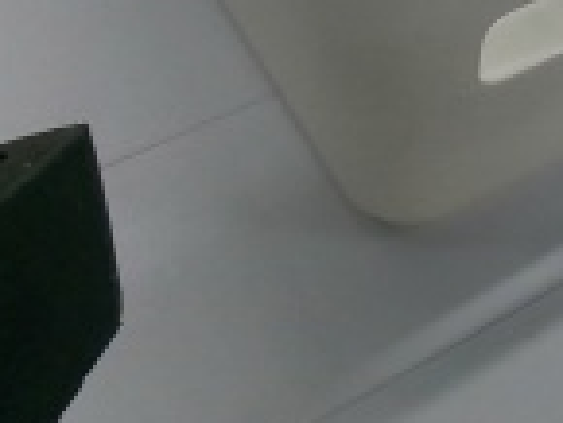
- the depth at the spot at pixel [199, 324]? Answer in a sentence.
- From the lens, the spot at pixel [199, 324] is about 21.1 cm away.
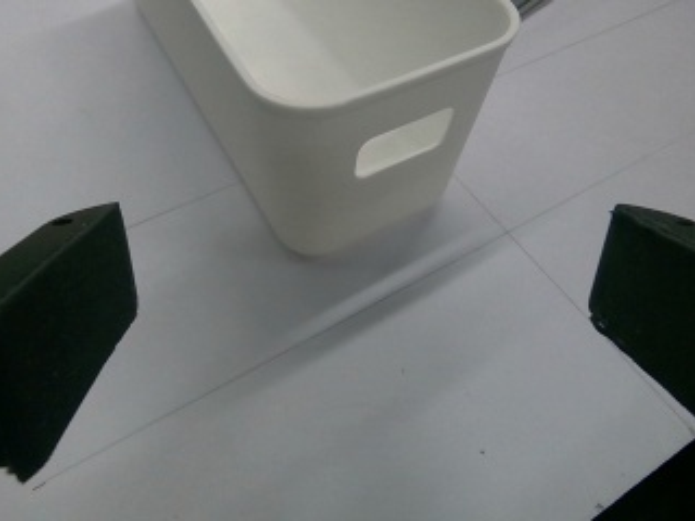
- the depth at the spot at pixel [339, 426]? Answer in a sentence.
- From the lens, the spot at pixel [339, 426] is about 17.9 cm away.
